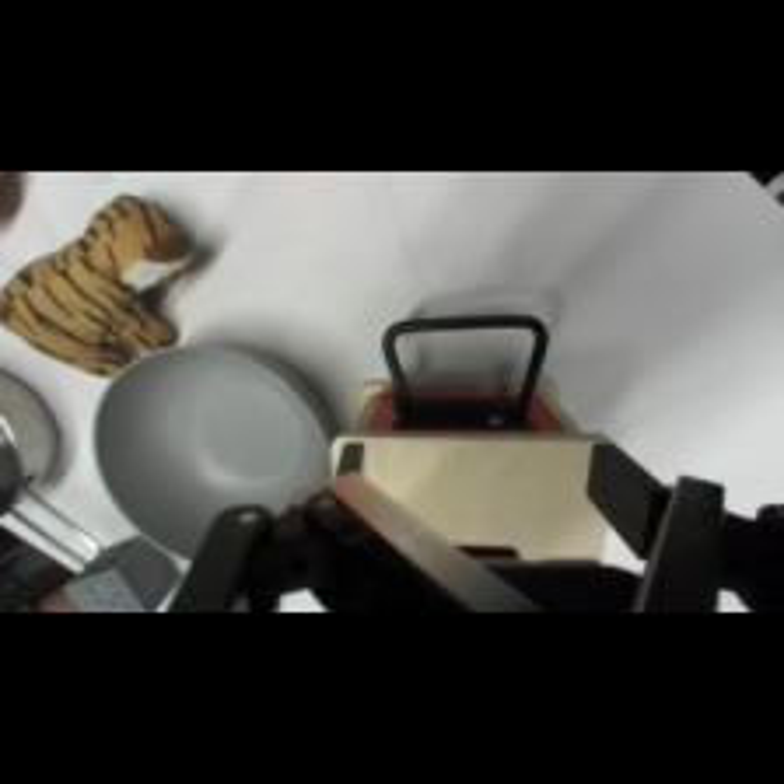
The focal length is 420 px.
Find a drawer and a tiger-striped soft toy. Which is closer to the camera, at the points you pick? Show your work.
Drawer: at (470, 474), depth ≈ 22.9 cm
Tiger-striped soft toy: at (89, 288), depth ≈ 26.7 cm
Depths: 22.9 < 26.7
Answer: drawer
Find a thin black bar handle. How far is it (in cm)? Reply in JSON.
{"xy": [463, 358], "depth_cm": 32.1}
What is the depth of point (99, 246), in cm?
26.0
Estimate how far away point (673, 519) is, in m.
0.091
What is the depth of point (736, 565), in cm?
10.2
